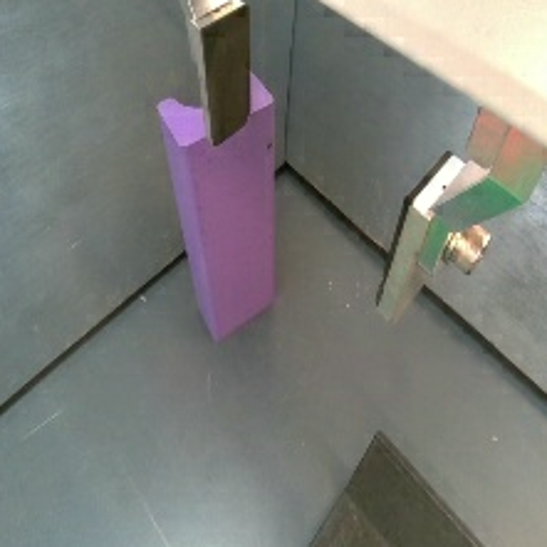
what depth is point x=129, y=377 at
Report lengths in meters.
0.307 meters

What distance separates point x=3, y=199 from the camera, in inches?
11.2 inches

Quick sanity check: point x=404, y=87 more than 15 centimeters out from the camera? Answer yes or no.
yes

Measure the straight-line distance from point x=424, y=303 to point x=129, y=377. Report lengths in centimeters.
25.2 centimeters

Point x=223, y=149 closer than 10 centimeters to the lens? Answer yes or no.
no

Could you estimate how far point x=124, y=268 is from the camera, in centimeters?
33.0 centimeters

